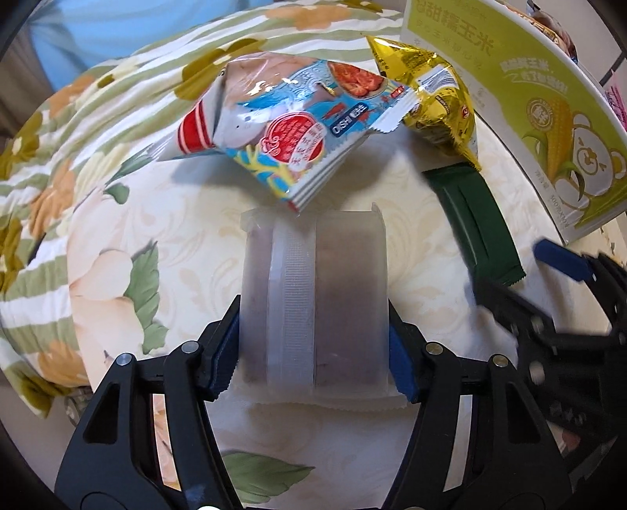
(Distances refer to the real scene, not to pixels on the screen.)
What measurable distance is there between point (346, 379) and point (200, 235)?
11.4cm

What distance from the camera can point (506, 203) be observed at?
15.1cm

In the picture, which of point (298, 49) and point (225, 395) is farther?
point (298, 49)

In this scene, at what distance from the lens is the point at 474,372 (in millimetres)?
62

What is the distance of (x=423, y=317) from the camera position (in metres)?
0.124

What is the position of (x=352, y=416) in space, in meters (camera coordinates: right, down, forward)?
(0.021, 0.095, 0.105)

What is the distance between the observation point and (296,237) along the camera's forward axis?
106 mm

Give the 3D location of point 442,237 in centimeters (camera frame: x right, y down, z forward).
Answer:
(8.3, -0.2, 14.0)

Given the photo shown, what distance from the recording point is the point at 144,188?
14.9 cm

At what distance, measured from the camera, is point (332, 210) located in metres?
0.144

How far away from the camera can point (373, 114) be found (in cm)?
10.0

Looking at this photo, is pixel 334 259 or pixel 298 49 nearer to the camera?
pixel 334 259

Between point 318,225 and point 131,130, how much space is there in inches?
23.13

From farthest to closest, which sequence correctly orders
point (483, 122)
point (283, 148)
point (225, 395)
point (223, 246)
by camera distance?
point (483, 122) > point (223, 246) > point (225, 395) > point (283, 148)

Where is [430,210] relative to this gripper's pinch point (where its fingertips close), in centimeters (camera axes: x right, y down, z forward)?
(7.8, -5.5, 1.6)

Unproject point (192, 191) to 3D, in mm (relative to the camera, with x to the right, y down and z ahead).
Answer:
(-82, -33, 148)

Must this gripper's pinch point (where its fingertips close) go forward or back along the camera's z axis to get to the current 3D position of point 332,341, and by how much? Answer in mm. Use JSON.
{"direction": "back", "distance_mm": 44}

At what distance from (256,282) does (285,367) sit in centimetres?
3.9

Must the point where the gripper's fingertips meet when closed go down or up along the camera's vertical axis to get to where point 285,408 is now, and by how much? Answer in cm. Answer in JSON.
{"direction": "down", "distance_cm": 5.5}

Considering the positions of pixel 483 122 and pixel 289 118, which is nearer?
pixel 289 118

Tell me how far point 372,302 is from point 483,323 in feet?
0.320

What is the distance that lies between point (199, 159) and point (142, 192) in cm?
5.2

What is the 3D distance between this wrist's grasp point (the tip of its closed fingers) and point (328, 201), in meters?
0.062

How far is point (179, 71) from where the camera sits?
466 millimetres

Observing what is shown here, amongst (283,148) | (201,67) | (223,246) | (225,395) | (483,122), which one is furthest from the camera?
(201,67)

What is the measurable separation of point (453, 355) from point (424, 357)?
1.1 cm

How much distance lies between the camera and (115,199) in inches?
5.74
